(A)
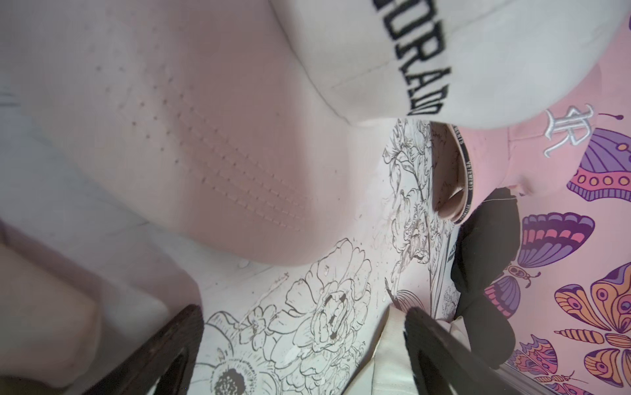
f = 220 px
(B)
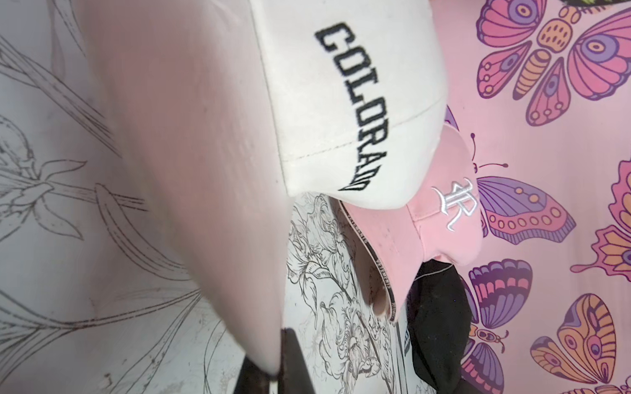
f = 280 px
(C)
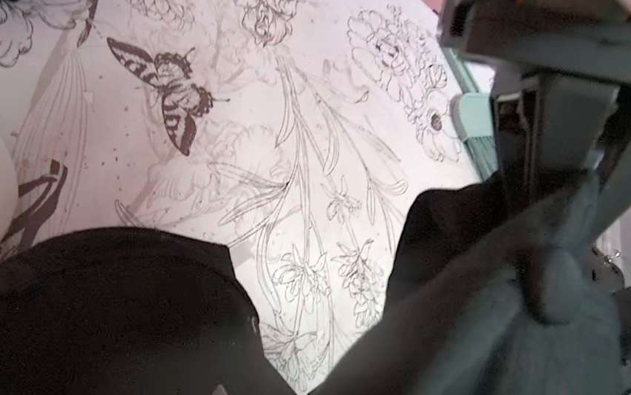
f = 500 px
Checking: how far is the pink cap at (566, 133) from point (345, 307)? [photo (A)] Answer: Approximately 25.7 cm.
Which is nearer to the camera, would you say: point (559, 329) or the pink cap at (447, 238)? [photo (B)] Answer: The pink cap at (447, 238) is the nearer one.
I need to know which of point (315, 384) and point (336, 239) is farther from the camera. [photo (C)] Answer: Point (336, 239) lies farther out.
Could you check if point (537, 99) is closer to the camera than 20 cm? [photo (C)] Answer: yep
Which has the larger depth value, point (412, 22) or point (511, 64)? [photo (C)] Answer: I'd go with point (412, 22).
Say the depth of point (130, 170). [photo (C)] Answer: I'd estimate 31.1 cm.
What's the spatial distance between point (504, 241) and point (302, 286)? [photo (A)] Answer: Somewhere around 37.5 cm.
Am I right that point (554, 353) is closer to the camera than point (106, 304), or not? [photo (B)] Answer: nope
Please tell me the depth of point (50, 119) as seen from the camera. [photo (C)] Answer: 29.9 cm or so.
